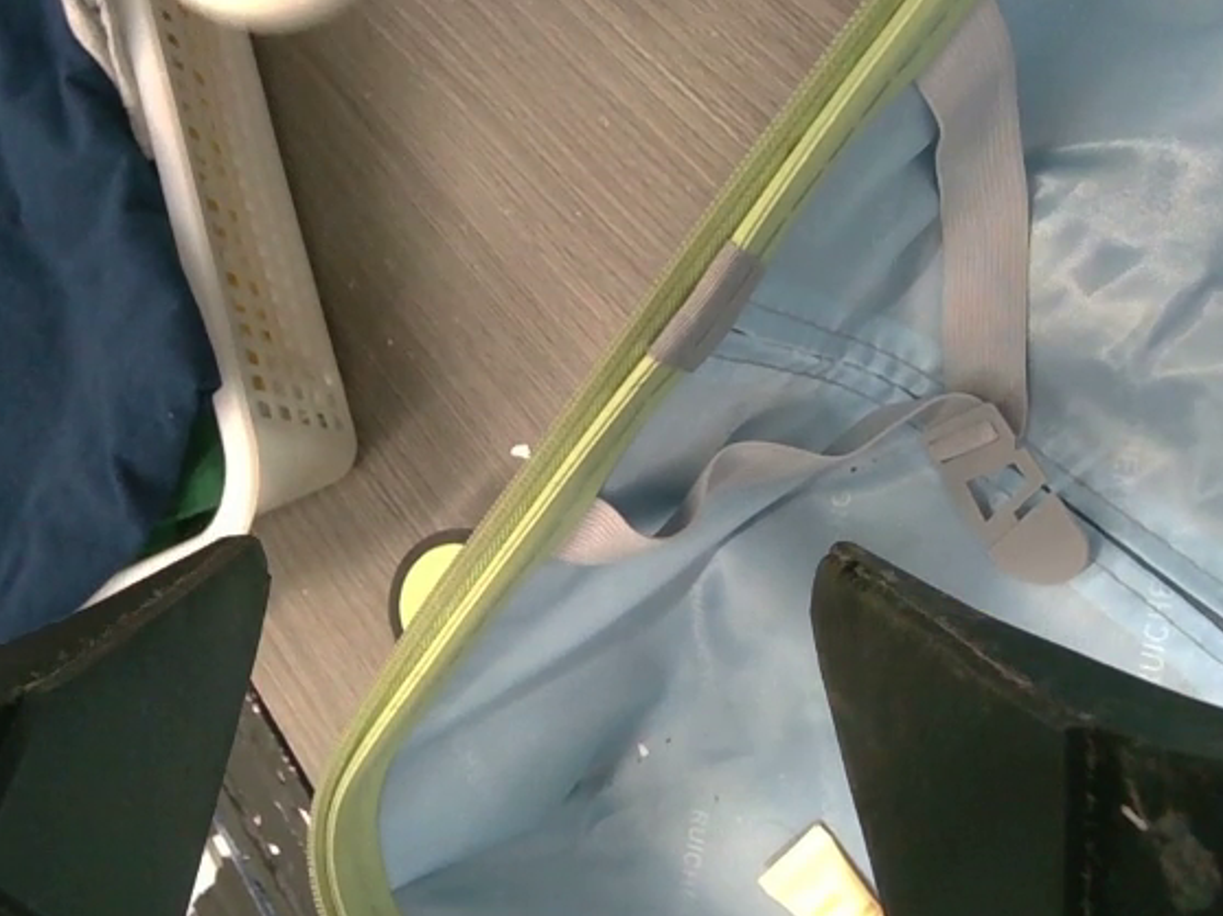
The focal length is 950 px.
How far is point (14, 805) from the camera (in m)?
0.08
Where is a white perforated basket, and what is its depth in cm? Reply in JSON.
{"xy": [279, 402], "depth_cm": 36.0}
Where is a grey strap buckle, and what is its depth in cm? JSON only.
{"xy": [1029, 531], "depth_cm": 27.6}
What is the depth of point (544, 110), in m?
0.37
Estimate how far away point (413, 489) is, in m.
0.41
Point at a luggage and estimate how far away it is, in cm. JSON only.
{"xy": [1092, 226], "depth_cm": 25.5}
